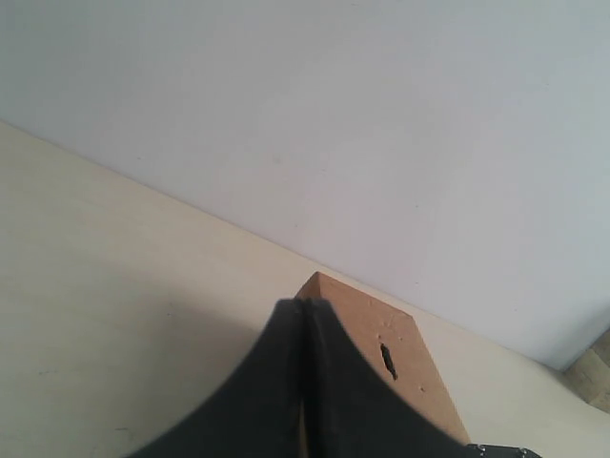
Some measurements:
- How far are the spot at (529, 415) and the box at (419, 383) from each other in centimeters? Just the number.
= 41.9
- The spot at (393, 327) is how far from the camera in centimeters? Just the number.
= 48.9
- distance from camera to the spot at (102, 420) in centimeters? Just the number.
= 35.0
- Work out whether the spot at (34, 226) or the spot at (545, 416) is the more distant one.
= spot at (545, 416)
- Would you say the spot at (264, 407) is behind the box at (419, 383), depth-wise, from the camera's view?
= No.
